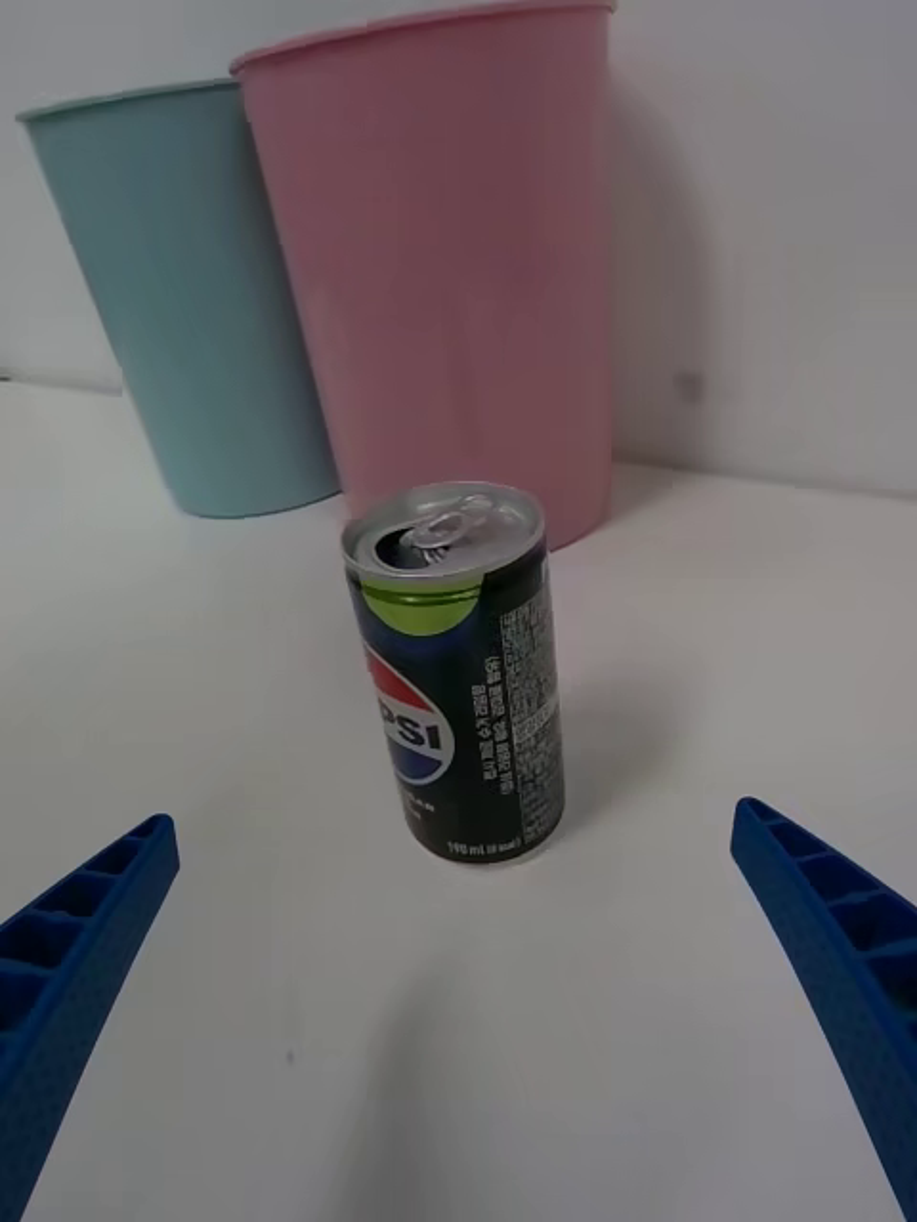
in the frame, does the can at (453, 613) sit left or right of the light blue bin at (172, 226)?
Right.
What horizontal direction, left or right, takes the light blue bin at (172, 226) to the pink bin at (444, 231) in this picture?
Right.
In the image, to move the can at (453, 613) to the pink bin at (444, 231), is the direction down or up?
Up.
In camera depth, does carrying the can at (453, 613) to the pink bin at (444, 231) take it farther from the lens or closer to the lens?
Farther.
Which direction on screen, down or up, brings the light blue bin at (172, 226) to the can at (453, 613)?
Down.
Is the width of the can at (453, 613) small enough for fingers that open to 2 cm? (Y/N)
N.
